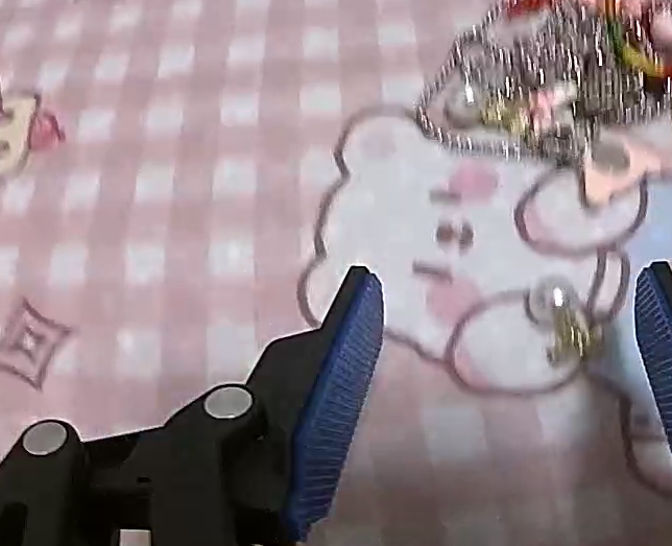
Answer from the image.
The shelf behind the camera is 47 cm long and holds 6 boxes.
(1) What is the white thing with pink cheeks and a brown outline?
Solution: A printed cartoon animal
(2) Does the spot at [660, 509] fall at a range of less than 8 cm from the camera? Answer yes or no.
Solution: no
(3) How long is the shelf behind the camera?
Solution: The shelf behind the camera is 47 cm long.
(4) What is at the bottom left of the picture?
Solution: A black and blue gripper finger
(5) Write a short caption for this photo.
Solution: Gripper reaching over jewellery on a cartoon cloth
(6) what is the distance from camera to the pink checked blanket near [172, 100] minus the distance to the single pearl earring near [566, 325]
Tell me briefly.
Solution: I'd say 4.8 cm.
